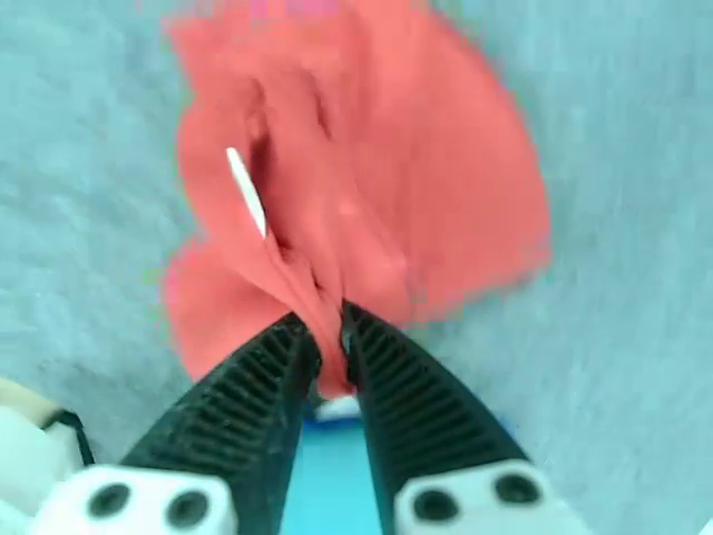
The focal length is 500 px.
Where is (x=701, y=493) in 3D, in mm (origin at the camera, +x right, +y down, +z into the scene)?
(267, 177, 382)

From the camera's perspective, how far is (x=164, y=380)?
11.00 inches

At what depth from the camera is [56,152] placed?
23.2 centimetres

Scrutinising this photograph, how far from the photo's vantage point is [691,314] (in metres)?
0.322

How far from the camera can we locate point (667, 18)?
0.256m

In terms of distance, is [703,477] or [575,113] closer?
[575,113]

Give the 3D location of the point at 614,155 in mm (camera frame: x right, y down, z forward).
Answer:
(144, -57, 277)

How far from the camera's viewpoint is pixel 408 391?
0.337 feet

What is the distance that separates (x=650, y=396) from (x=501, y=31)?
25.8cm

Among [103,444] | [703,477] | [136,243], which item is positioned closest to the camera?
[136,243]

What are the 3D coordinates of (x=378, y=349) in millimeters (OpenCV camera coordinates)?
(6, 21, 118)

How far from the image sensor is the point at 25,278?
0.249 meters

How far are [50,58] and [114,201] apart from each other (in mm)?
66

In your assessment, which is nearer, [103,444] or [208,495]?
[208,495]

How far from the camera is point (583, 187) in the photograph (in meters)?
0.280

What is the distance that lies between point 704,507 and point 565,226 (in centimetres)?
28.1

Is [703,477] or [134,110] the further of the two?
[703,477]

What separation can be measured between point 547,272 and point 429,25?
152mm

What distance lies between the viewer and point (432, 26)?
236 millimetres

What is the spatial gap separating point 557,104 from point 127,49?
20.8cm

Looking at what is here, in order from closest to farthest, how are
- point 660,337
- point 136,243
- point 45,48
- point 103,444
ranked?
point 45,48, point 136,243, point 103,444, point 660,337

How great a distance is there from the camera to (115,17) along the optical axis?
0.217m

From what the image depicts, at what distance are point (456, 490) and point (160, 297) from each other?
0.716 ft
